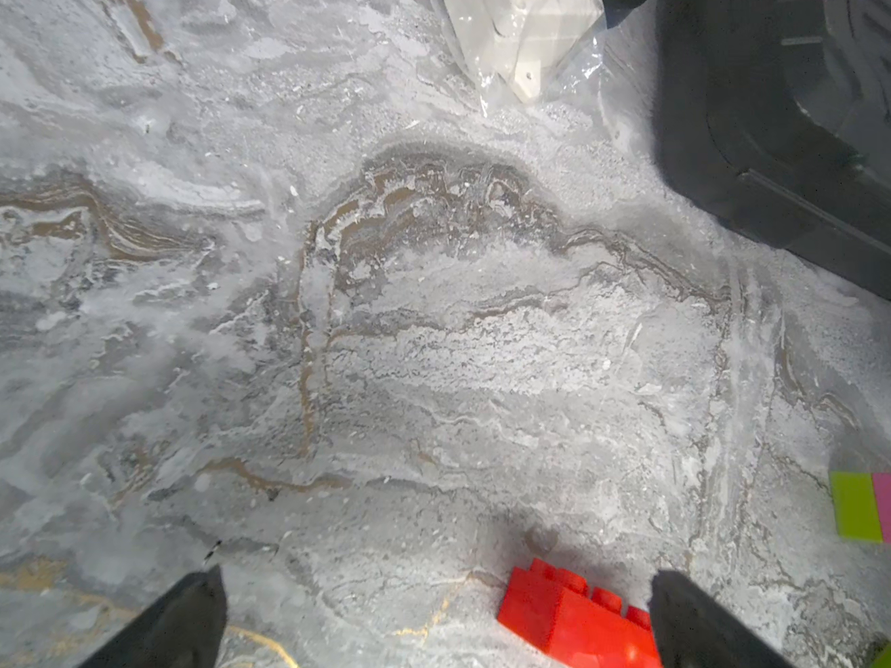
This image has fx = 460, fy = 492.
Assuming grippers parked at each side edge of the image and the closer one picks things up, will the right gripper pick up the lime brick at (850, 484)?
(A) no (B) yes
(B)
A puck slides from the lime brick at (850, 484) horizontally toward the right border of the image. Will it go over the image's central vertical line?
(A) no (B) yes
(A)
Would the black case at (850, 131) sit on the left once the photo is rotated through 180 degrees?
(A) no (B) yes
(B)
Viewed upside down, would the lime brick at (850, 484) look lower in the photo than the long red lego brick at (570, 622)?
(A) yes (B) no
(A)
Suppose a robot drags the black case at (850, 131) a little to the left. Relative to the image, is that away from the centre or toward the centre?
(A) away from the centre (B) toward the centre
(B)
